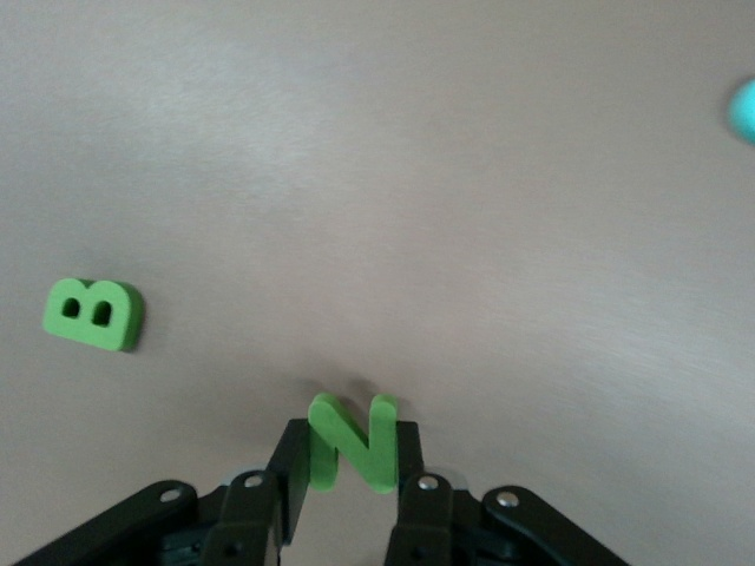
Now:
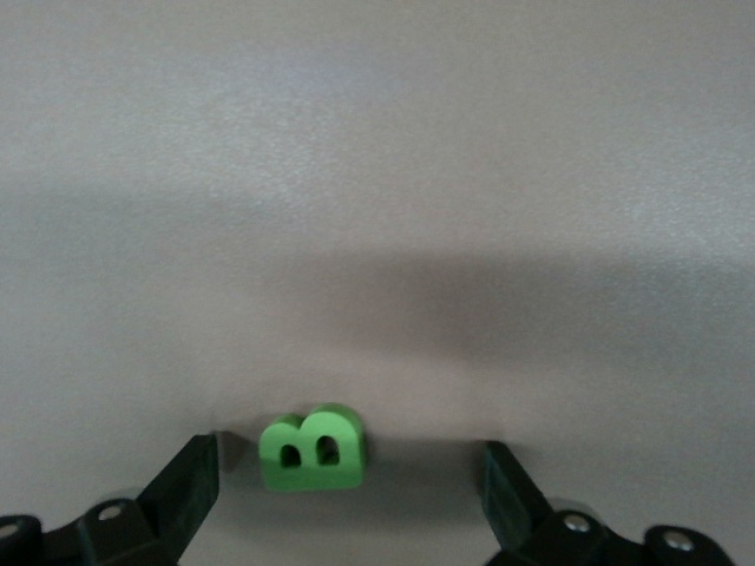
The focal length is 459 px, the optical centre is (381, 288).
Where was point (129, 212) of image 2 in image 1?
[25, 76]
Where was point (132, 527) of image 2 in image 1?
on the gripper
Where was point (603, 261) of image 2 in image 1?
[363, 247]
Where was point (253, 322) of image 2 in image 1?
[89, 196]
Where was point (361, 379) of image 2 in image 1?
[155, 271]
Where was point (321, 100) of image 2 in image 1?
[203, 53]
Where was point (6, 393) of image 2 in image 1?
out of view
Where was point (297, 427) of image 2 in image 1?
[86, 286]
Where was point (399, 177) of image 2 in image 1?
[238, 130]
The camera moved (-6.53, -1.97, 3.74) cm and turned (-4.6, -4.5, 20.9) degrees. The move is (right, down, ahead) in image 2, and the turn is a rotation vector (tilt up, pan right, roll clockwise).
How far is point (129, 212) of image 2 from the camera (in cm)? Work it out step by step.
Same point in image 1: (25, 76)
Lens distortion: small
Without the rotation = (25, 76) rotated by (4.6, 4.5, -20.9) degrees = (15, 178)
Parallax in x = 15 - 129 = -114 px
Pixels from centre = 15 - 381 = -366 px
Depth = (focal length * move right - pixels from centre * move ahead) / parallax = (459 * (-6.53) - (-366) * 3.74) / (-114) = (-2997.27 - (-1368.84)) / (-114) = -1628.43 / (-114) = 14.3 cm
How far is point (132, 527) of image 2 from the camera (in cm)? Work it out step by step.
Same point in image 1: it moves with the camera, so can't triangulate
Depth: about 10.1 cm
